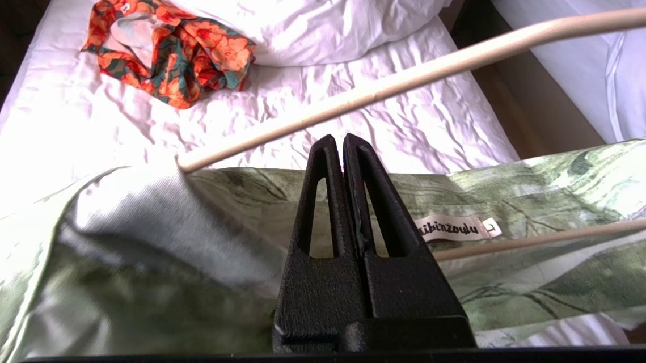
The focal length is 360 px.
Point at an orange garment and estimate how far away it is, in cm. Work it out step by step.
Location: (171, 48)
Edges: (148, 93), (183, 10)
Span in the image = √((183 - 148)² + (93 - 10)²) = 90 px
Physical span ≈ 22.3 cm
Depth = focal length × physical span / span in the image = 360 × 22.3 / 90 = 89.2 cm
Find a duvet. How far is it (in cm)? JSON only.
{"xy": [284, 5], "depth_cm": 85.9}
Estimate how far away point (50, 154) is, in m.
0.759
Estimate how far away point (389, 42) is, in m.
1.034
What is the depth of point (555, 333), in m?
0.606
